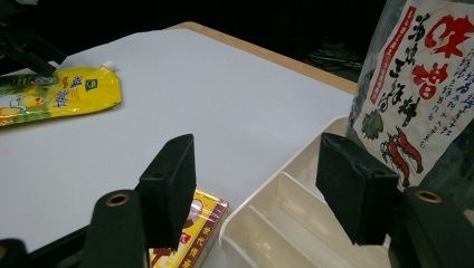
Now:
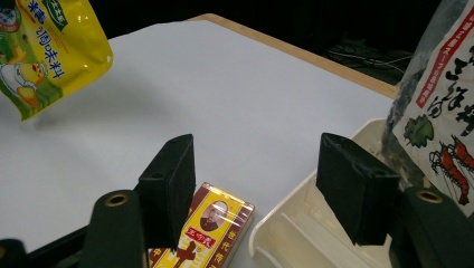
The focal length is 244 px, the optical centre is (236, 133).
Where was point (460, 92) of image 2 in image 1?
[399, 88]
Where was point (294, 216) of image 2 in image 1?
[266, 210]
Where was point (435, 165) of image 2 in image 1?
[385, 154]
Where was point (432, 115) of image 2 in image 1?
[381, 110]
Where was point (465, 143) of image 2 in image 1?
[405, 133]
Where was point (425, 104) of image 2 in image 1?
[376, 100]
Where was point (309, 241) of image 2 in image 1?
[274, 230]
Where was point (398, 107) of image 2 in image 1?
[357, 104]
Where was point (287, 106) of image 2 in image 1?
[263, 108]
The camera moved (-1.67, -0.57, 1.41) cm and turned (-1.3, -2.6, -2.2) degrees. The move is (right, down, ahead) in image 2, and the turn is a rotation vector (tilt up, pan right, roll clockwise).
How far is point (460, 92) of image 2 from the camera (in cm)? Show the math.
In image 1: (399, 88)
Lens distortion: small
Without the rotation = (399, 88) rotated by (1.3, 2.6, 2.2) degrees = (418, 87)
Disparity in x = 418 − 460 = -42 px
Pixels from centre = 418 − 236 = 182 px
Depth = (focal length × move right − pixels from centre × move ahead) / disparity = (244 × (-1.67) − 182 × 1.41) / (-42) = (-407.48 − 256.62) / (-42) = -664.1 / (-42) = 15.8 cm
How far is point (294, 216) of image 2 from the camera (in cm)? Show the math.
In image 1: (266, 210)
Lens distortion: small
Without the rotation = (266, 210) rotated by (1.3, 2.6, 2.2) degrees = (274, 206)
Disparity in x = 274 − 294 = -20 px
Pixels from centre = 274 − 236 = 38 px
Depth = (focal length × move right − pixels from centre × move ahead) / disparity = (244 × (-1.67) − 38 × 1.41) / (-20) = (-407.48 − 53.58) / (-20) = -461.06 / (-20) = 23.1 cm
